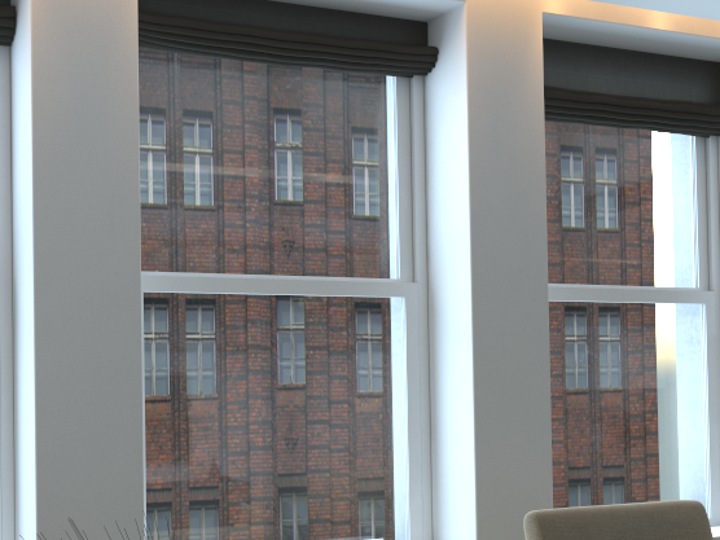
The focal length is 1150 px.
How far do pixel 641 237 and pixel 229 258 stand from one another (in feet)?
7.26

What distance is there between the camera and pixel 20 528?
4068 millimetres

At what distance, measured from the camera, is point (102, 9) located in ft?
13.7

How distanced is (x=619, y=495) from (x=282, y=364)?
6.19ft

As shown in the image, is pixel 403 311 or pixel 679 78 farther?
pixel 679 78

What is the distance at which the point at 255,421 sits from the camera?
4.67 meters

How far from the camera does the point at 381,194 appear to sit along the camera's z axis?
5.13 m

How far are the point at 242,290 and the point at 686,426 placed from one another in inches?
97.5

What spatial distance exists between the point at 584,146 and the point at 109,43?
2.52m

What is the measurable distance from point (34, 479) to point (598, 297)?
2910 millimetres

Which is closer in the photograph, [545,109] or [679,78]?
[545,109]

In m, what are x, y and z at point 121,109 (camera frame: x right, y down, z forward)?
(-0.87, -0.58, 4.18)

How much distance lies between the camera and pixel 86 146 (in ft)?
13.4

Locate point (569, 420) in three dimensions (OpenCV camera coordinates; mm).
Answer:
(976, 708, 5471)

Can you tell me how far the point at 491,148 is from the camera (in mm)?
4975

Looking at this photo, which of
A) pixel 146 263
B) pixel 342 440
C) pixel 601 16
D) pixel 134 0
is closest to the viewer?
pixel 134 0

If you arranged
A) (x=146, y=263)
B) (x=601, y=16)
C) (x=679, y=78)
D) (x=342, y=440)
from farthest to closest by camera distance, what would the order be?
(x=679, y=78) > (x=601, y=16) > (x=342, y=440) > (x=146, y=263)

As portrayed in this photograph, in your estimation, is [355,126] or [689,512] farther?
[355,126]

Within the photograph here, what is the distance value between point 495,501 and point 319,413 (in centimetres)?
82

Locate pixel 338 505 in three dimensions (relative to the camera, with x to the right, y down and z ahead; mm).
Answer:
(-89, 999, 4827)

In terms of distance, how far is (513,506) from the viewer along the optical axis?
4.86 meters

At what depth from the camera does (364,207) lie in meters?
5.07

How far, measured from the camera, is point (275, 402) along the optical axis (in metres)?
4.73
